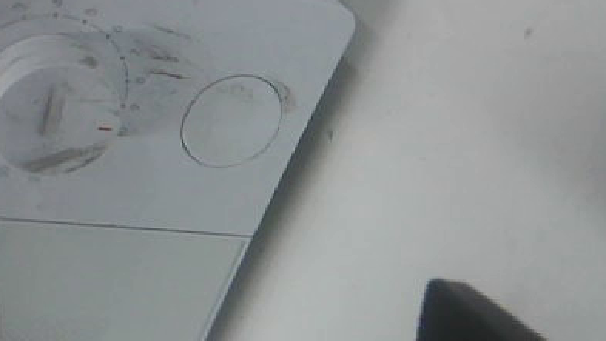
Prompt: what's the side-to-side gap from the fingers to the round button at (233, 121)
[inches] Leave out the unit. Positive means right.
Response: 0.5

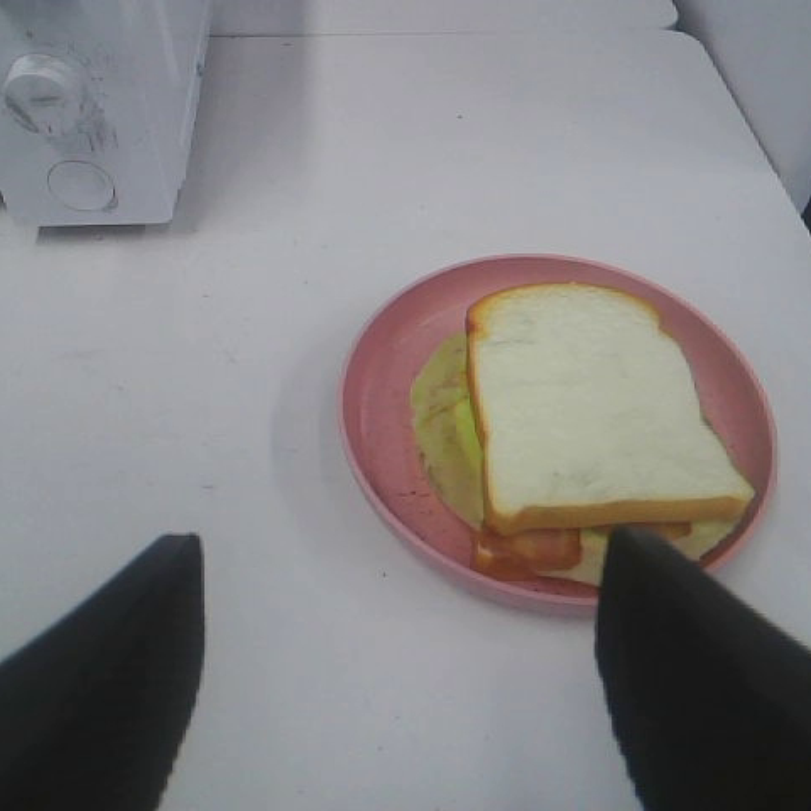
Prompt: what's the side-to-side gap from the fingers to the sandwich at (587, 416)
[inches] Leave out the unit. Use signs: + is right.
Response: 3.4

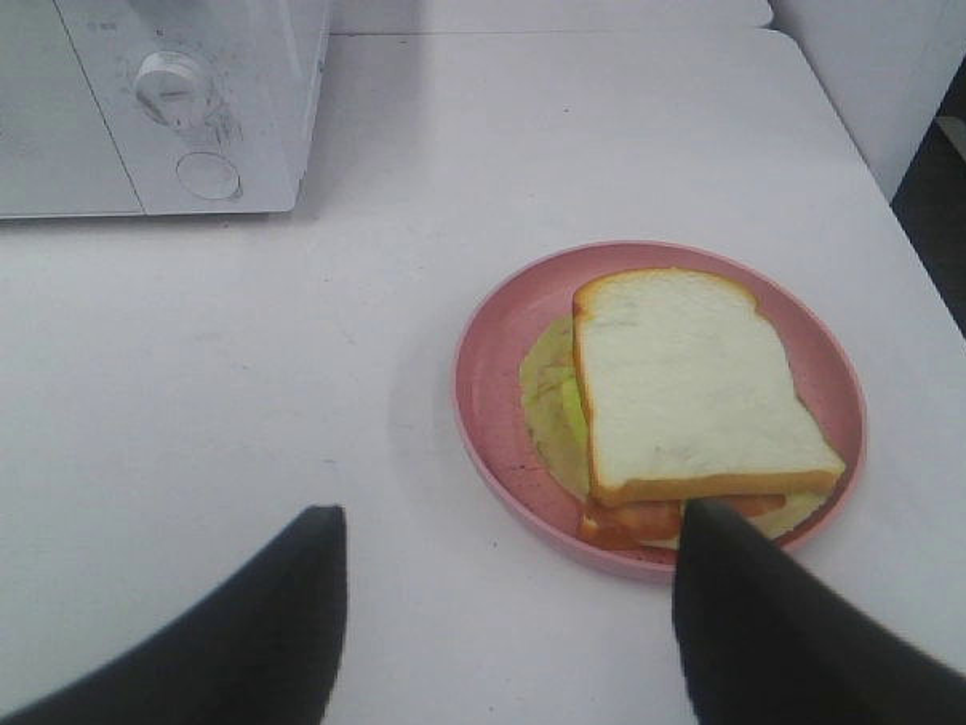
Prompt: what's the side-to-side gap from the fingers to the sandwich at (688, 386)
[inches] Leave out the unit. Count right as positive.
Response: 3.5

